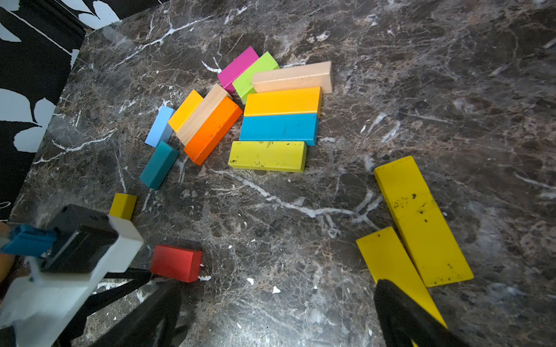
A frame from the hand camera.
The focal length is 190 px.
Need to know how much deeper pixel (162, 100) is than pixel (301, 48). (in mm)
Answer:
My estimate is 80 millimetres.
Tell me how far into the scene pixel (151, 202) sits, measured from the camera. (in mm)
Answer:
Maybe 281 millimetres.
Say how far pixel (437, 30) is from pixel (317, 285). (in mm)
Answer:
approx 262 millimetres
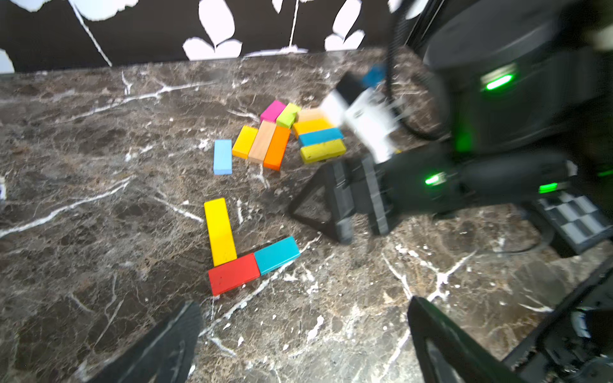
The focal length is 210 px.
Need to know how much deeper pixel (316, 339) is than pixel (430, 355). (in mm)
Answer:
My estimate is 188 millimetres.
Tell me how far into the scene pixel (319, 311) sits, measured from the camera. (in mm)
Answer:
Maybe 285 millimetres.
Say how far pixel (430, 355) is from pixel (203, 17). (in mm)
Answer:
approx 637 millimetres
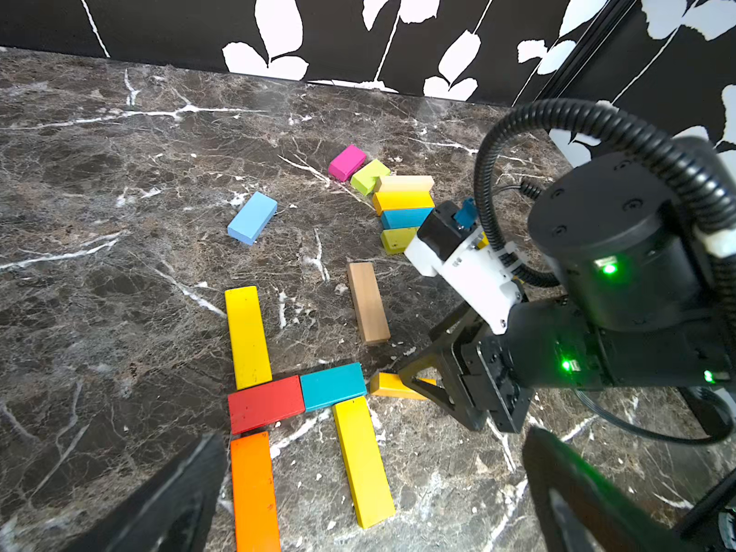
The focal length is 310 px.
Need to know how much deeper pixel (510, 397) is than pixel (597, 235). (in mm)
Answer:
My estimate is 85 millimetres.
Tell me how far into the scene pixel (480, 66) sits, measured from the camera. (in mm)
Answer:
Maybe 662 millimetres.
Say how far pixel (666, 56) is from pixel (510, 397). (in mm)
Answer:
approx 765 millimetres
